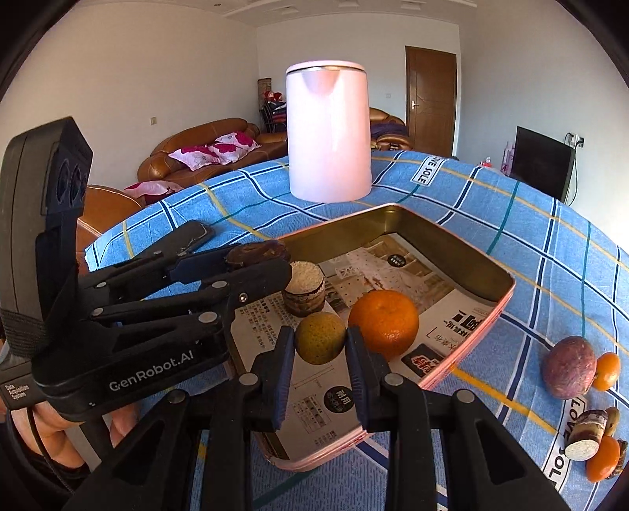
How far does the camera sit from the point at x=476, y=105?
Around 222.2 centimeters

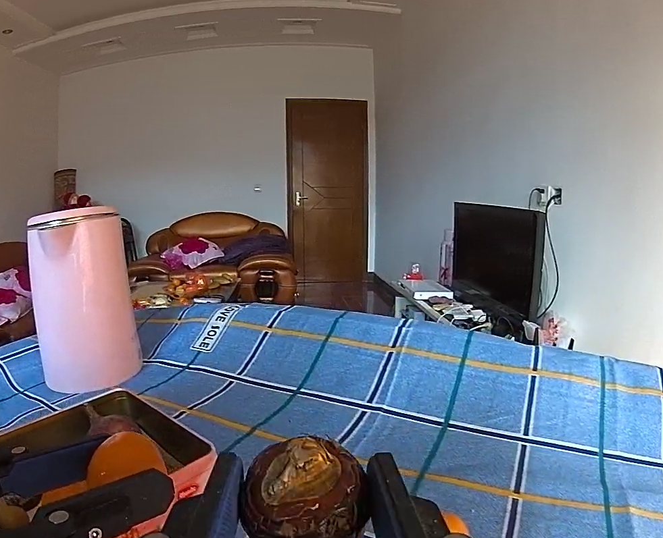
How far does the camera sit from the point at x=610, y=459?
Around 28.5 centimeters

